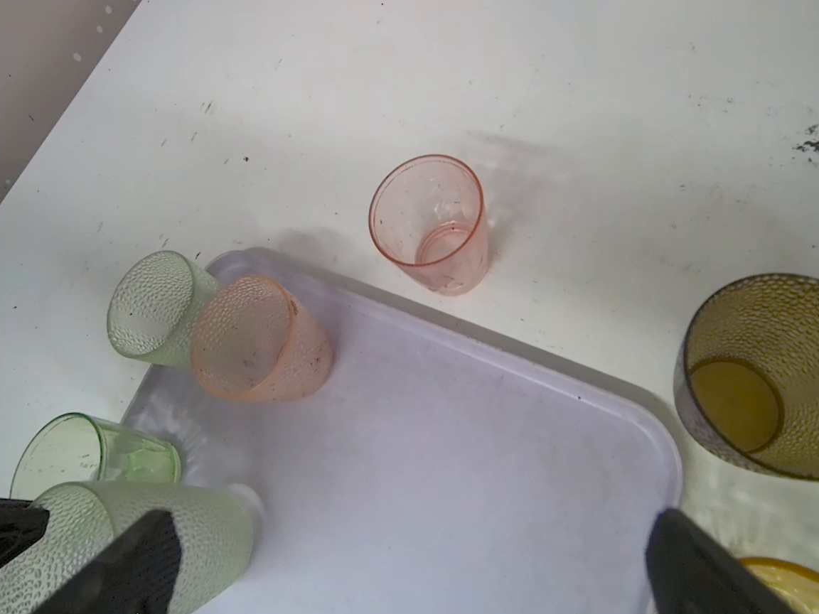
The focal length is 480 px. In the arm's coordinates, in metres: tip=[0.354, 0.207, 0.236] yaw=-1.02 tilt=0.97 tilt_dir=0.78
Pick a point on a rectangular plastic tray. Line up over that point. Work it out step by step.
Rectangular plastic tray: at (465, 487)
Spot straight below the gripper: (529, 521)
Error right in the picture: about -0.038 m
Error up in the picture: about 0.019 m
Picture right, in the arm's axes = (cos(yaw), sin(yaw)) = (cos(-1.02), sin(-1.02)) = (0.523, -0.852)
Picture up, in the arm's axes = (-sin(yaw), cos(yaw)) = (0.852, 0.523)
Move = error right * picture right + error up * picture up = -0.038 * (0.523, -0.852) + 0.019 * (0.852, 0.523) = (-0.004, 0.042) m
Goal = tip + move = (0.354, 0.207) + (-0.004, 0.042) = (0.350, 0.249) m
Length of the move = sqrt((-0.004)^2 + 0.042^2) = 0.042 m
Already lined up (within 0.02 m)? 0.042 >= 0.02, so no
